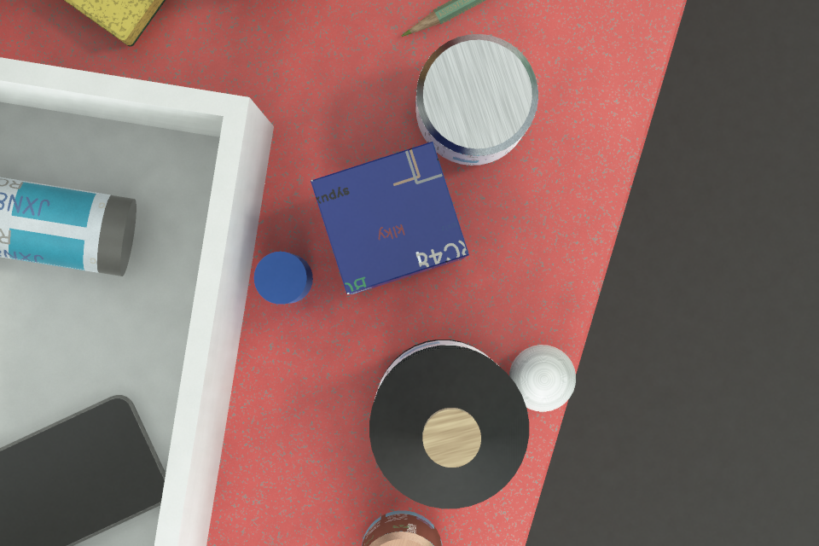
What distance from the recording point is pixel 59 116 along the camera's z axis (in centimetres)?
144.4

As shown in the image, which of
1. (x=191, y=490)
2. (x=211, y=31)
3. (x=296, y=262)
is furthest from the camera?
(x=211, y=31)

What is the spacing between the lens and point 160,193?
56.85 inches

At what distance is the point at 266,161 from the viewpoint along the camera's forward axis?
1432mm

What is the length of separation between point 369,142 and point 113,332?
20.9 cm

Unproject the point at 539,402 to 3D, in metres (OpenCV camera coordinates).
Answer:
(0.083, 0.082, 1.409)

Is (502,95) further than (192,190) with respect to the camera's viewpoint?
No

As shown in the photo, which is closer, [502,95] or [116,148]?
[502,95]

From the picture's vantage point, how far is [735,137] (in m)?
2.08

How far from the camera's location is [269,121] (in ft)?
4.59

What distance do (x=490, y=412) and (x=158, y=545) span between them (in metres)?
0.20

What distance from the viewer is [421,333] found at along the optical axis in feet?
4.75

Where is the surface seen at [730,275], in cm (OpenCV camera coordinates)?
(30.2, 0.2, 208.1)

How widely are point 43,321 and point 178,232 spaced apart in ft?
0.35

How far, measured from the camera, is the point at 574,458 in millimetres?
2080

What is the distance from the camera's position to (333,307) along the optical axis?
144.6cm

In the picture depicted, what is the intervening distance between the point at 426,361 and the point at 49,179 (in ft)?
1.18
